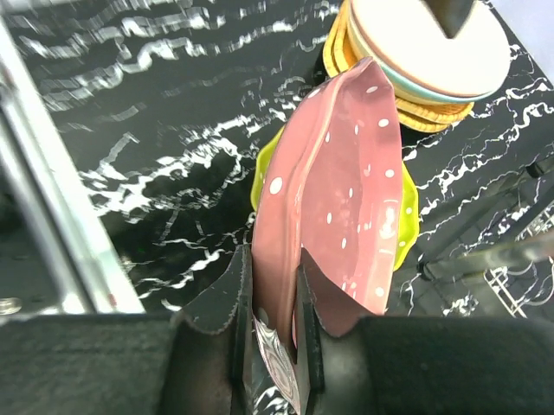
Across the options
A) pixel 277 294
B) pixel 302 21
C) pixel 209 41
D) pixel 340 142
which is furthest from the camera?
pixel 302 21

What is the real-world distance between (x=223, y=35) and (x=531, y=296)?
0.510 meters

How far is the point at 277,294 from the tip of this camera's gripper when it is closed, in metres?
0.033

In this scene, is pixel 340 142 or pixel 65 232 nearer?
pixel 340 142

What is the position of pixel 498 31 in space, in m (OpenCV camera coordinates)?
(0.269, -0.222, 0.414)

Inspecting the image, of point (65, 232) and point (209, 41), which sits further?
point (209, 41)

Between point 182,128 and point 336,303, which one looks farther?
point 182,128

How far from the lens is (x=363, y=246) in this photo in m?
0.244

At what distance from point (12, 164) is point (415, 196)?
1.379 ft

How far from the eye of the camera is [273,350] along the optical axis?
0.122m

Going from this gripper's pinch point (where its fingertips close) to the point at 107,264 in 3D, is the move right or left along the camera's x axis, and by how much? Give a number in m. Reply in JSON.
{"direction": "left", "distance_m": 0.159}

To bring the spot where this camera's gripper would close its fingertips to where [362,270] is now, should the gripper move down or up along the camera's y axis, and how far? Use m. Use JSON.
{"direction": "down", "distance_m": 0.023}

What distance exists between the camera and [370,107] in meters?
0.209

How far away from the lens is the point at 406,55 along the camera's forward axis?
36.2 cm

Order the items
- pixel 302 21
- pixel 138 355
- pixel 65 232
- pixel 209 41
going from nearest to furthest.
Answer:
pixel 138 355, pixel 65 232, pixel 209 41, pixel 302 21

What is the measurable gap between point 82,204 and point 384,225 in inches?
10.98

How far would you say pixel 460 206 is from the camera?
0.437 meters

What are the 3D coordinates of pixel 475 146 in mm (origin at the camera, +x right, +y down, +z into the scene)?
(276, -92, 475)

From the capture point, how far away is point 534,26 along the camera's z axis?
1.808ft

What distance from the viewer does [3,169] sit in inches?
12.28

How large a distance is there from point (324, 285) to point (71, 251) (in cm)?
29.8

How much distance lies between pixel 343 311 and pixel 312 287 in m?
0.019

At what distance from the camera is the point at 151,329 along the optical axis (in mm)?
33

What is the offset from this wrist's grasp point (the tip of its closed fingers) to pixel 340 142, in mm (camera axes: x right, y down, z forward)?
(37, -59, 48)

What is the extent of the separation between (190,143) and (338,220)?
8.94 inches

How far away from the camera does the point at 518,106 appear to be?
1.717 feet

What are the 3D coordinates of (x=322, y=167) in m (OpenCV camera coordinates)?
(0.022, -0.023, 0.181)
